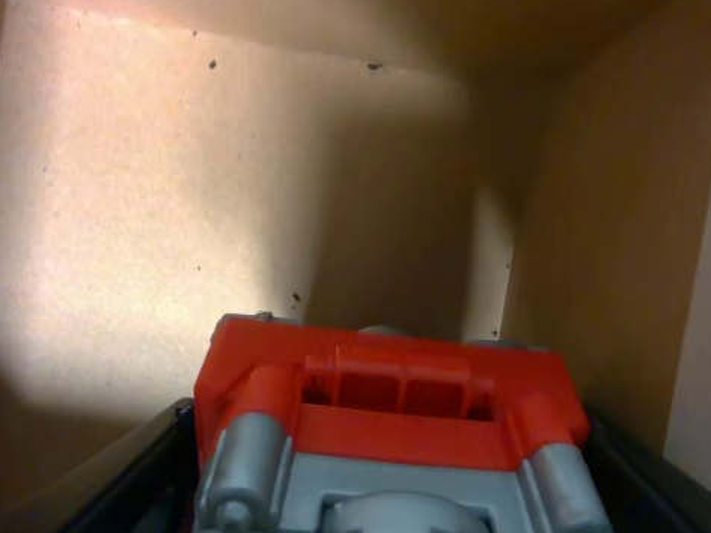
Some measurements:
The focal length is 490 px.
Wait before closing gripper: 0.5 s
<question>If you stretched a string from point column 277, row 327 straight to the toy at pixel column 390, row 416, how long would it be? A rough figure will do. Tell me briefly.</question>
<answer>About 1 in.</answer>
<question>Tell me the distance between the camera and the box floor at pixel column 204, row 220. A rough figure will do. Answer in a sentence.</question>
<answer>It's about 7 in away.</answer>
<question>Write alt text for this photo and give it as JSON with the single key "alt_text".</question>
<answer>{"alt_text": "View down into a brown box with a red and grey plastic object at the bottom of the frame."}</answer>
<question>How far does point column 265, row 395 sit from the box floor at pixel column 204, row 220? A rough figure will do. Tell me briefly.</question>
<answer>About 4 in apart.</answer>
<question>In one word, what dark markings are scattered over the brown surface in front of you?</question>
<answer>Specks</answer>
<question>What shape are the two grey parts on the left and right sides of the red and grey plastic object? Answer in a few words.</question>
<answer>Roughly cylindrical, like tubes</answer>
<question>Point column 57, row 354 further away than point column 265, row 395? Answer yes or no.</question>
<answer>Yes.</answer>
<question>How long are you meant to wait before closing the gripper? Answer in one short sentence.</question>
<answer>The wait before closing the gripper is 0.5 s.</answer>
